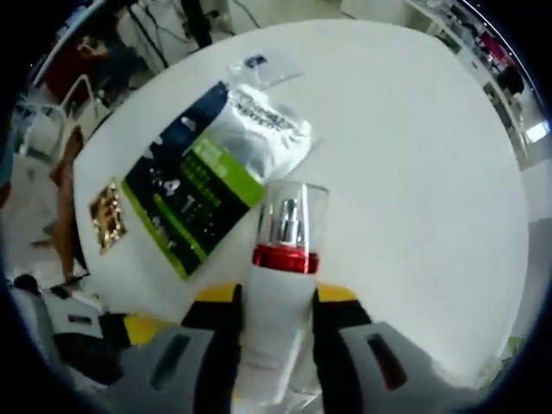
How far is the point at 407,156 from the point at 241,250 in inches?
7.05

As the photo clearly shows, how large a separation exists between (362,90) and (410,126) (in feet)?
0.223

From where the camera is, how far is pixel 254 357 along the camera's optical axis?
3.12 inches

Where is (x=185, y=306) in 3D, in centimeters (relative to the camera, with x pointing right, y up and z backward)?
(-7.6, -8.4, -12.1)

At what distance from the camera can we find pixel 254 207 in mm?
132

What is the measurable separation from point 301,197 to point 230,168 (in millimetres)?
63

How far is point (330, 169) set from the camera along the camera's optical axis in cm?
13.9

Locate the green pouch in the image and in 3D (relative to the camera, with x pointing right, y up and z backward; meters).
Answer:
(206,185), at (-0.054, 0.016, -0.133)

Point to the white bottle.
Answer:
[274,320]

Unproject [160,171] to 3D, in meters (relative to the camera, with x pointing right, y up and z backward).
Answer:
(-0.102, 0.031, -0.135)

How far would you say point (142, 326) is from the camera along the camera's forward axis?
0.071 meters

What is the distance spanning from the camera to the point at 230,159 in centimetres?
13.6

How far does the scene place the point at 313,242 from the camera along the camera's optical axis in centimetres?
10.0

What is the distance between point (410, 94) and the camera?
15.9cm

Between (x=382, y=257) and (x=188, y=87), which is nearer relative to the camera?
(x=382, y=257)

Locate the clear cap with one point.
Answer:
(290, 216)

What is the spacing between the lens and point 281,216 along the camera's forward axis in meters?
0.103

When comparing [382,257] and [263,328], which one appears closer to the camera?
[263,328]

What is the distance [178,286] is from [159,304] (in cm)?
3.3

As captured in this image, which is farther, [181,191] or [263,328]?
[181,191]
